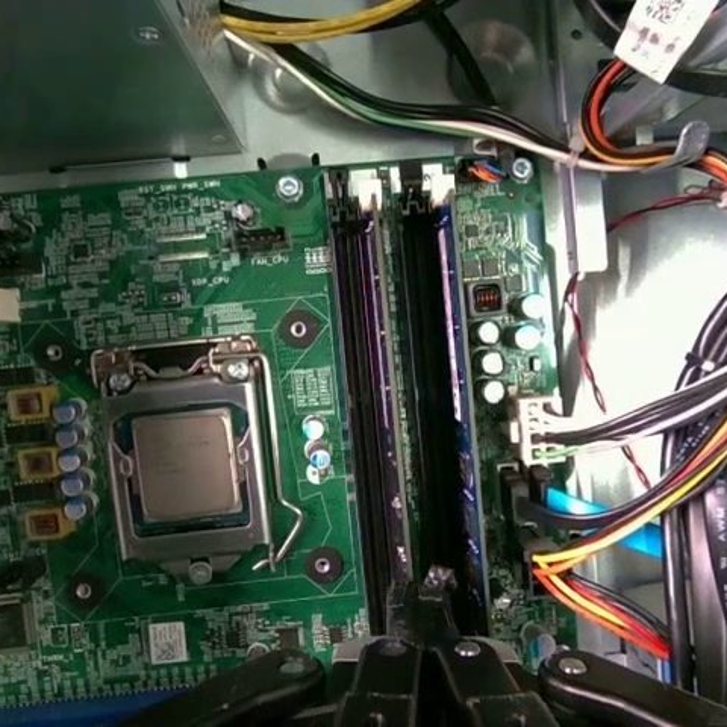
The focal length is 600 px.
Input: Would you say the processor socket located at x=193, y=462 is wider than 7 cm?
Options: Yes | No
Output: No
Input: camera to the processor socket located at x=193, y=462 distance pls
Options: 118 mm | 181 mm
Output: 181 mm
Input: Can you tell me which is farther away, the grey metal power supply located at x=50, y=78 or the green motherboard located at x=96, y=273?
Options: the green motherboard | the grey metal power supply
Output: the green motherboard
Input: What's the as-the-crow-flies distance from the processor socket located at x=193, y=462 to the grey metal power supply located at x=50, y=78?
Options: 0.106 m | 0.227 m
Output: 0.106 m
